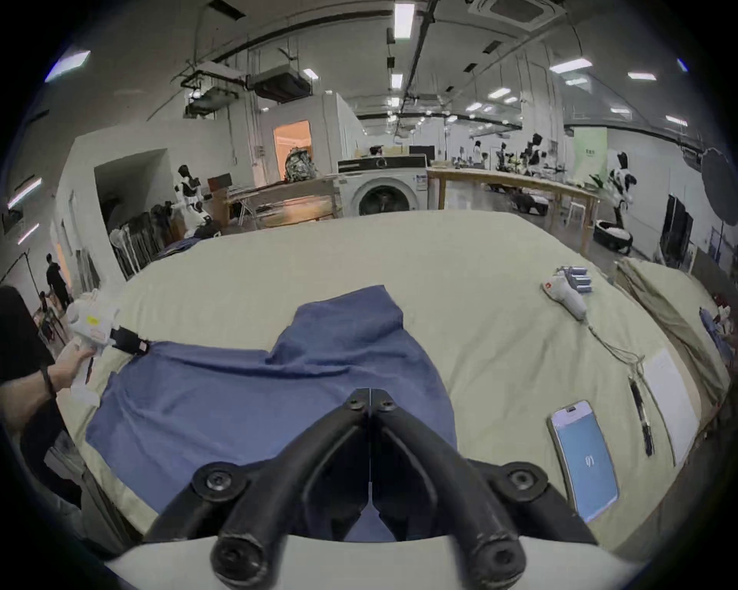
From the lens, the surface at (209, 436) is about 19.4 cm away.
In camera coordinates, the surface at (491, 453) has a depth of 16.4 cm.
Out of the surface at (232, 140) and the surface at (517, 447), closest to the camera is the surface at (517, 447).
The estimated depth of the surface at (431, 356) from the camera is 28.6 cm.
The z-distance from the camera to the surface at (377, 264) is 52.7 cm.
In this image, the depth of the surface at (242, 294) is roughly 47.2 cm.
